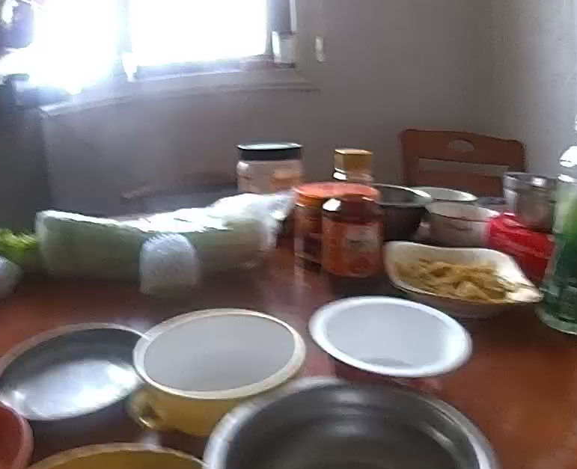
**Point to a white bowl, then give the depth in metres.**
(389, 339), 0.35 m

